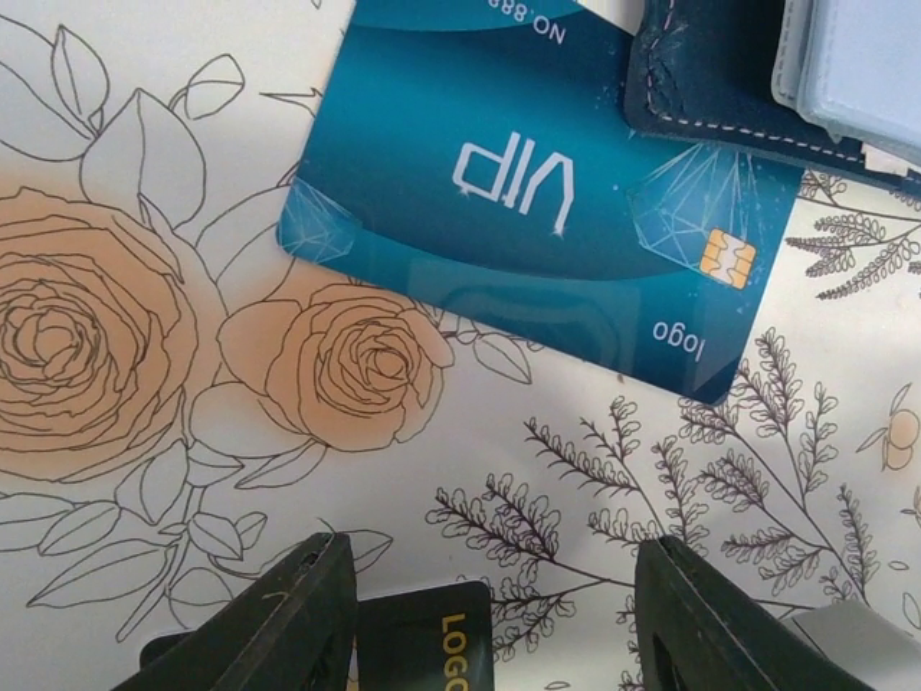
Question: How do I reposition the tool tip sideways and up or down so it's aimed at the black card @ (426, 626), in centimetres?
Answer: 1.2 centimeters left, 1.5 centimeters down.

